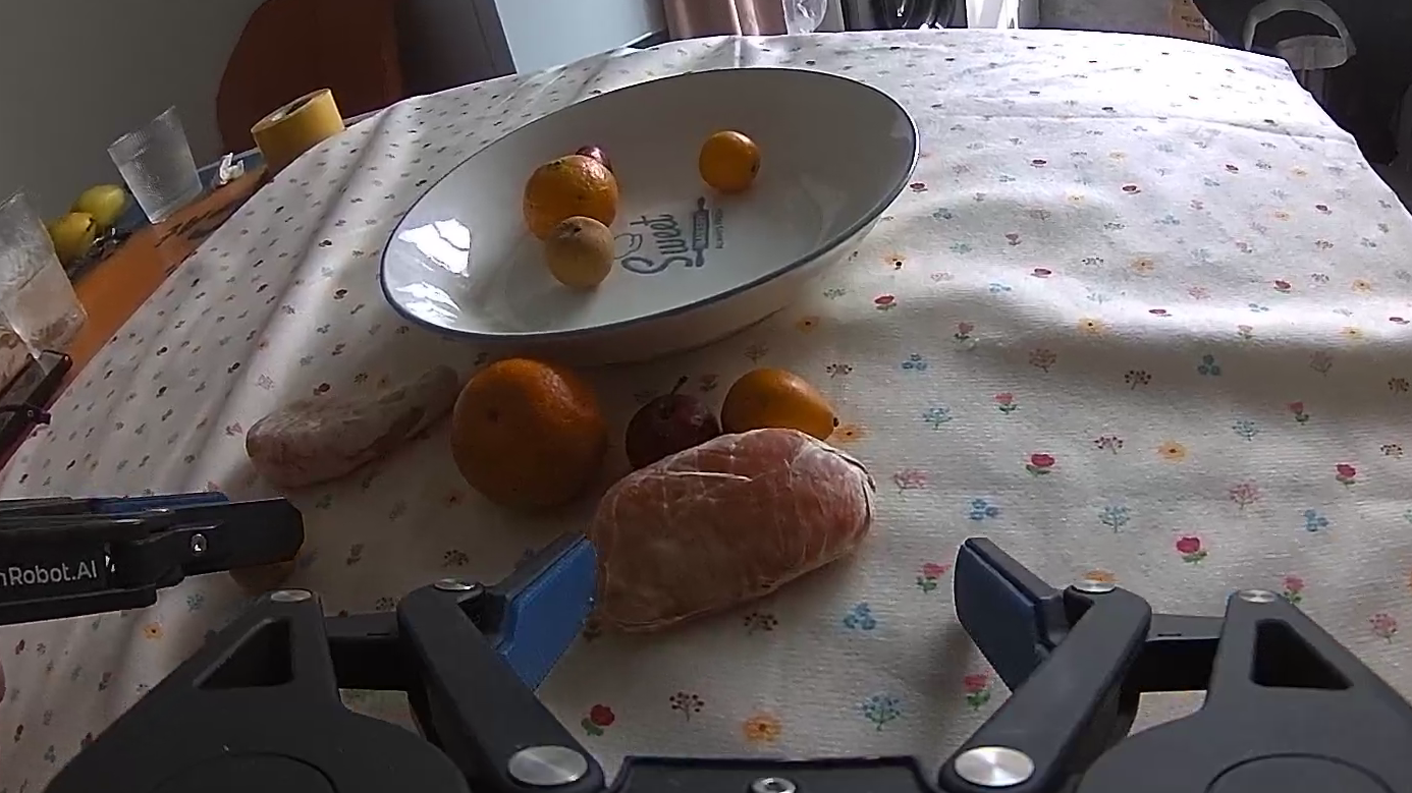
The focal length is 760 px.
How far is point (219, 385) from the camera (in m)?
0.29
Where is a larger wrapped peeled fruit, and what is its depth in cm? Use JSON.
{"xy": [737, 526], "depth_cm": 16.7}
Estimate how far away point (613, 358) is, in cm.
22.0
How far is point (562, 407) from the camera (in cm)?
18.7
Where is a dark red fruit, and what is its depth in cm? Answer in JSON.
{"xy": [672, 430], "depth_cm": 19.2}
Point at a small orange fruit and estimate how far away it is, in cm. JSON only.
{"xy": [777, 404], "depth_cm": 19.2}
